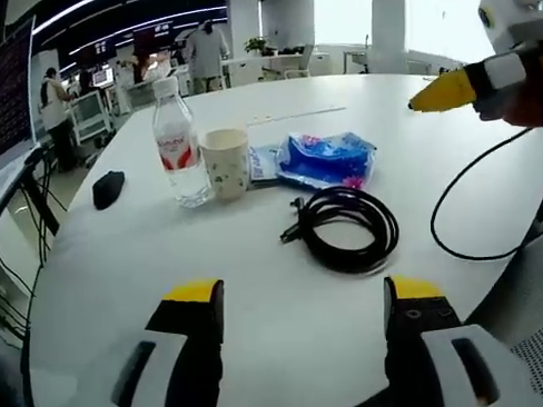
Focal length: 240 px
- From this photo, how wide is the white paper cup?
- 5.5 cm
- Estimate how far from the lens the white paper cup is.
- 29.0 cm
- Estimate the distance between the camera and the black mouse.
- 30.5 cm
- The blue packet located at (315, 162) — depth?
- 33.9 cm
